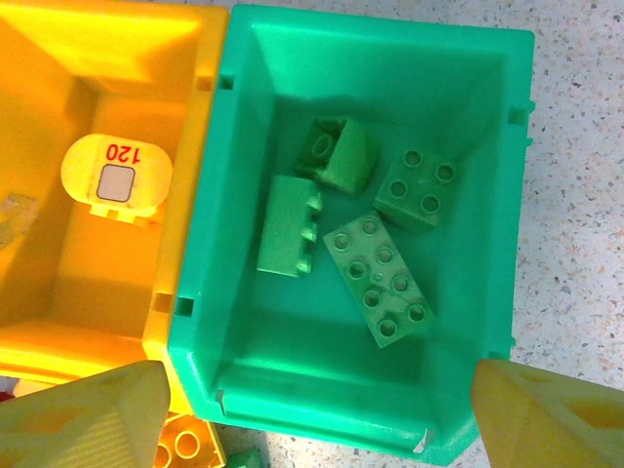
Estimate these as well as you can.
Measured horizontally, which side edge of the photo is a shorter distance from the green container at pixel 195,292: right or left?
Left.
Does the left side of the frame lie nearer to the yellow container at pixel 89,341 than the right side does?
Yes.
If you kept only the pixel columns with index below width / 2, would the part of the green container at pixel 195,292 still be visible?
Yes.
